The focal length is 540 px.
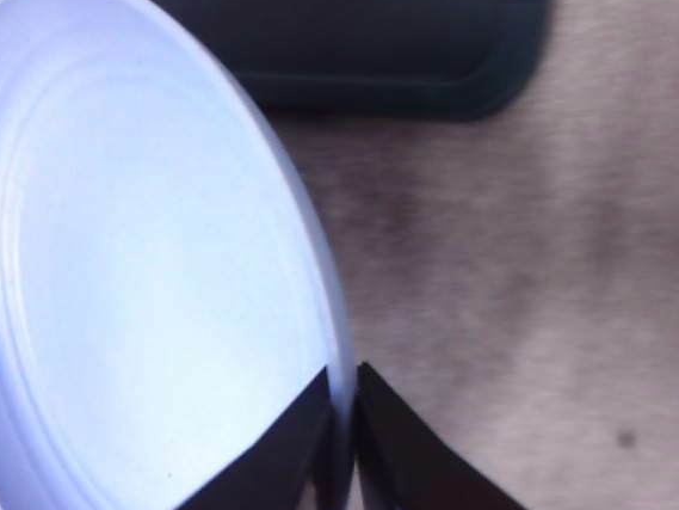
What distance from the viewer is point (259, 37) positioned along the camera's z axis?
0.671 ft

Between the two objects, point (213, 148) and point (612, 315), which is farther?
point (612, 315)

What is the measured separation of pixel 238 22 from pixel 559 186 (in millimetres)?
134

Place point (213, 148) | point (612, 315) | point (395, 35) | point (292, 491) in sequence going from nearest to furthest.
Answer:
point (292, 491)
point (213, 148)
point (612, 315)
point (395, 35)

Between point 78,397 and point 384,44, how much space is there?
167 millimetres

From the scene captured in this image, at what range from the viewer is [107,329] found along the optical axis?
0.185 meters

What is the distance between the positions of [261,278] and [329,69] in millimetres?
93

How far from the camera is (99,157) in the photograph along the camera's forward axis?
0.167 m

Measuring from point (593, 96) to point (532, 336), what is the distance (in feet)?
0.243

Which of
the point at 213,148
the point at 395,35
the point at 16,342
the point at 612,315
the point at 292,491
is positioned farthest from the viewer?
the point at 16,342

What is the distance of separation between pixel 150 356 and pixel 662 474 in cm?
15.5

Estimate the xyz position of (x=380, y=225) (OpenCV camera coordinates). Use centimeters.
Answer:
(1.4, -1.0, 18.8)

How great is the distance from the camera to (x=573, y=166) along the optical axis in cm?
16.2

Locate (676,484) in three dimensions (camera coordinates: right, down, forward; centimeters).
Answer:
(9.4, 6.4, 15.1)

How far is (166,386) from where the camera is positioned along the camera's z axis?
170 mm

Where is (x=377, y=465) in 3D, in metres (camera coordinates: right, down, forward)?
(0.006, 0.033, 0.085)

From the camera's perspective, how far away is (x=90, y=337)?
19.2 centimetres

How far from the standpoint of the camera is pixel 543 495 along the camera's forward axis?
166mm

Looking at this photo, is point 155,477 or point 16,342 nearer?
point 155,477

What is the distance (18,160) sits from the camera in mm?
192

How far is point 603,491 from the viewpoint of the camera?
0.159 m

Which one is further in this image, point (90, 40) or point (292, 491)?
point (90, 40)
